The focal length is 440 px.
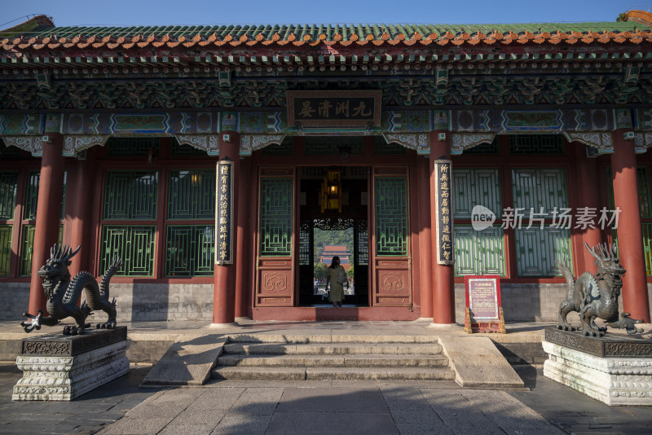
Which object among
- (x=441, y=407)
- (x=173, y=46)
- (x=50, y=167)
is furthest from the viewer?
(x=50, y=167)

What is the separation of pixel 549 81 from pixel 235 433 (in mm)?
7710

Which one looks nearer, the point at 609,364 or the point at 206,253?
the point at 609,364

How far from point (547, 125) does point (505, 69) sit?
5.34ft

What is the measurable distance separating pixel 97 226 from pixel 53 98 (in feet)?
9.07

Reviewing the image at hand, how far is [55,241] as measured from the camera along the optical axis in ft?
26.9

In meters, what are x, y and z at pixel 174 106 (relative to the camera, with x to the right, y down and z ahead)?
(-2.96, -2.18, 8.52)

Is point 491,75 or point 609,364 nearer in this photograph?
point 609,364

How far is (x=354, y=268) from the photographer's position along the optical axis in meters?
15.3

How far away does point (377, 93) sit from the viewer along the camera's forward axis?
8.08m

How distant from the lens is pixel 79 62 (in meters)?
7.21

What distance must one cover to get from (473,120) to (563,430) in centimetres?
588

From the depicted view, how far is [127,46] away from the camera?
7000mm

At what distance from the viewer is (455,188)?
965 centimetres

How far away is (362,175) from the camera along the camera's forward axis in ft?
45.6

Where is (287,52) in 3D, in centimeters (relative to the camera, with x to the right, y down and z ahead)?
(-64, -273, 720)

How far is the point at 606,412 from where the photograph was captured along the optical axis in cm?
466

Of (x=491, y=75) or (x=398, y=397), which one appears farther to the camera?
(x=491, y=75)

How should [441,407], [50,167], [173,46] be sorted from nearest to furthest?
[441,407], [173,46], [50,167]

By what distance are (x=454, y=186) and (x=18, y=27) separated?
1045cm

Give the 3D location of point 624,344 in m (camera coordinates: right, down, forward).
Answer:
(3.54, 1.51, 5.15)

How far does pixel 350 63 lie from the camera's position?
7316 millimetres

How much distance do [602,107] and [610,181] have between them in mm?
1989
